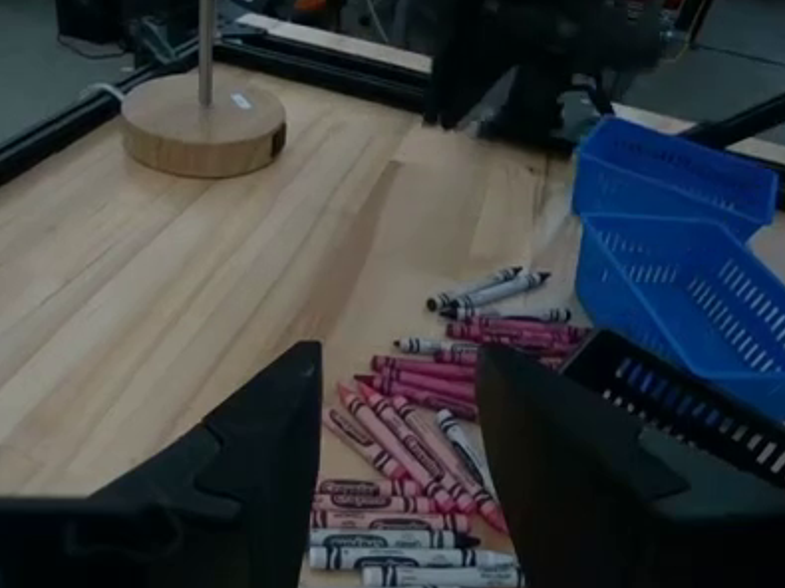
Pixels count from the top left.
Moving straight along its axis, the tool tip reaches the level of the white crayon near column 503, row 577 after 12.3 cm.
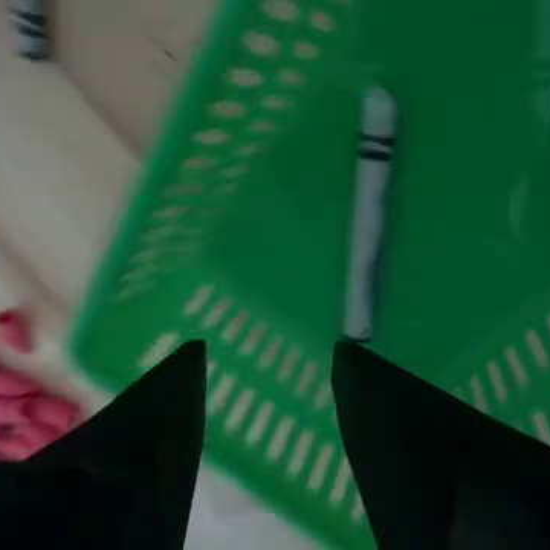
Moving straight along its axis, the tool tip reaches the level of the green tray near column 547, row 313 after 2.6 cm.
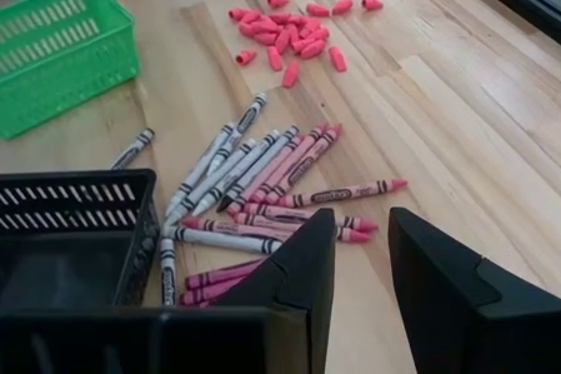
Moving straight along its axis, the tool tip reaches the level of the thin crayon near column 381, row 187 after 16.9 cm.
